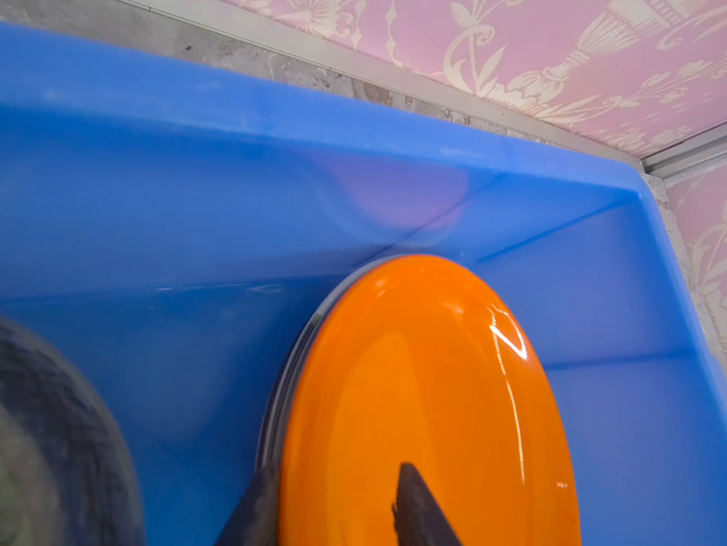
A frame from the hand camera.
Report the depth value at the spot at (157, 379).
approx. 5.1 inches
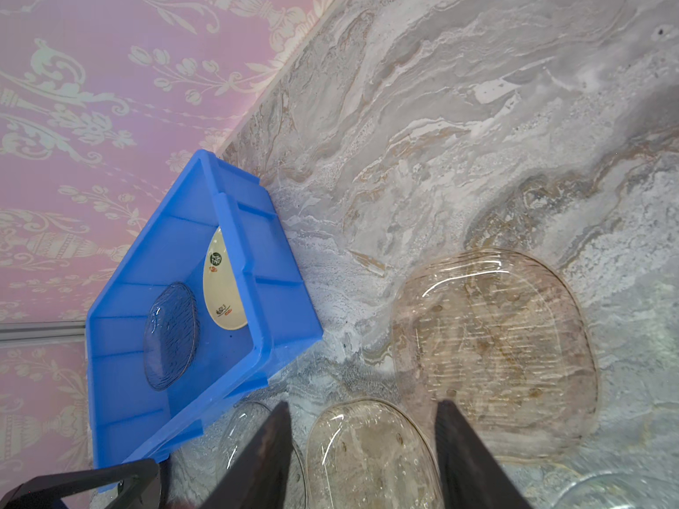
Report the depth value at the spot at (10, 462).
approx. 26.2 inches
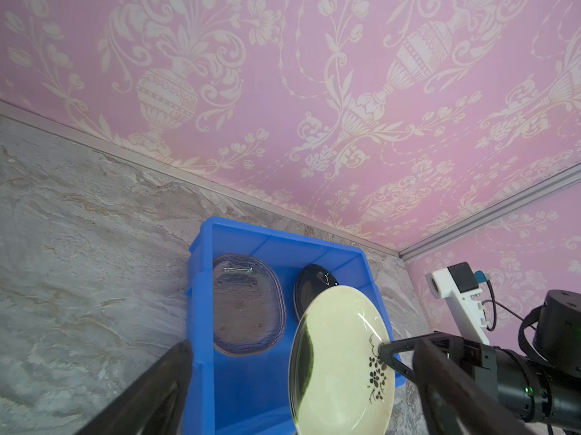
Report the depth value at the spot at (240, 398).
approx. 13.4 inches
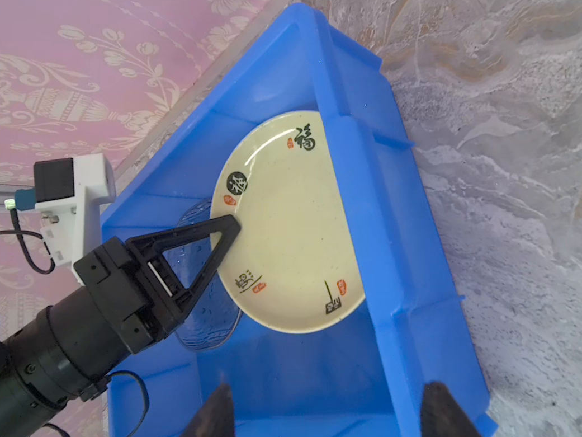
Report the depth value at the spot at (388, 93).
approx. 10.1 inches
